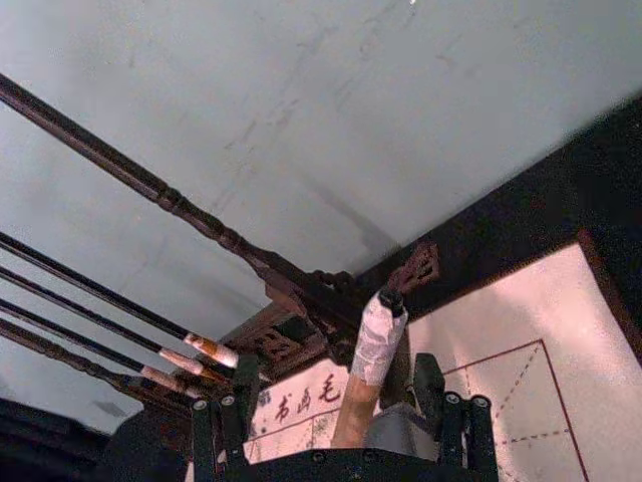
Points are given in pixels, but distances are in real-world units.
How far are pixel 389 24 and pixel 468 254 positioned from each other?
0.177 meters

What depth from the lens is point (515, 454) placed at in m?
0.202

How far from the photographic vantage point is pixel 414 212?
1.201 ft

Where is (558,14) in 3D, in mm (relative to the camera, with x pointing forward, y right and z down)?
(245, 150, -142)

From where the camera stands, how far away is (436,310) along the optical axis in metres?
0.300

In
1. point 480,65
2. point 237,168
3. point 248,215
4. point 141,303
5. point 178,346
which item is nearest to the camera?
point 480,65

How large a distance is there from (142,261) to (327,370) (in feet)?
0.842

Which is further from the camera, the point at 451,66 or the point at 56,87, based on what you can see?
the point at 56,87

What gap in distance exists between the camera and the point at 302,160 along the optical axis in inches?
13.39

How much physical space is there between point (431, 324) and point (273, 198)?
182 mm

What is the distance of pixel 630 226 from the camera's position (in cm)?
22.2

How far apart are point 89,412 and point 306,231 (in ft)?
2.511

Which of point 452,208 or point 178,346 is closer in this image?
point 452,208

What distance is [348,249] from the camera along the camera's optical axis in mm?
410

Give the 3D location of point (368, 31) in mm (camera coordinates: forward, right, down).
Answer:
(263, 33, -140)

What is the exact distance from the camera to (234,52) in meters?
0.281

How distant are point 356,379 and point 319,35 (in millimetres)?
227

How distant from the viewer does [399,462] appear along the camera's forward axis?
101 millimetres

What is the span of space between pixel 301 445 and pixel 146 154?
290 mm

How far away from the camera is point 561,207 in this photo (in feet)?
0.874

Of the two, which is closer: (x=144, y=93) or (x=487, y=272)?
(x=487, y=272)

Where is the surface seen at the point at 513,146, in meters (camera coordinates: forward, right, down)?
(0.308, 0.152, -0.075)

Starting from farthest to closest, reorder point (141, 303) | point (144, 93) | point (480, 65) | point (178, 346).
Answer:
1. point (178, 346)
2. point (141, 303)
3. point (144, 93)
4. point (480, 65)
